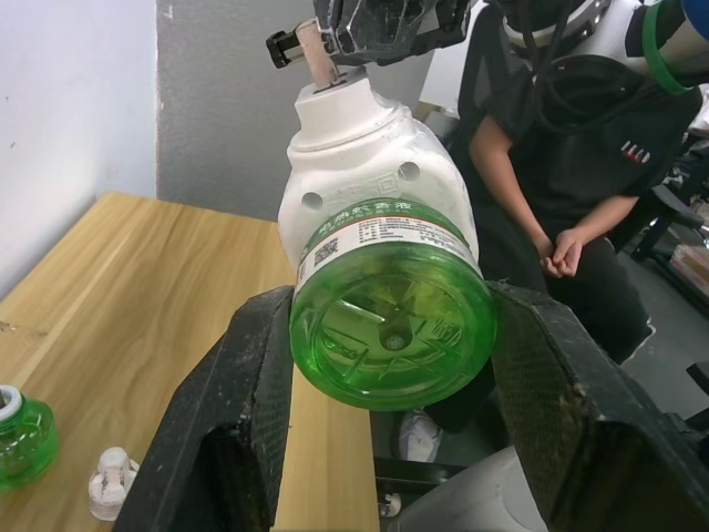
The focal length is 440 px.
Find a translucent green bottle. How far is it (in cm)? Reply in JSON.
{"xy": [392, 316], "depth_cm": 9.0}
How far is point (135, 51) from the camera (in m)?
0.533
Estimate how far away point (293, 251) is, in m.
0.113
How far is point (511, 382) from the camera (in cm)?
8.4
